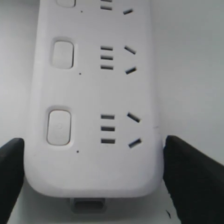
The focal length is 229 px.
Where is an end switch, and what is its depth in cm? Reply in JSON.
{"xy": [58, 127], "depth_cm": 11.6}
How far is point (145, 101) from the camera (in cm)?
12.9
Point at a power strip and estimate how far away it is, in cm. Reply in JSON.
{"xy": [93, 158], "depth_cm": 11.3}
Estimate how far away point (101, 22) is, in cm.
14.1
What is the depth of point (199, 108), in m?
0.166
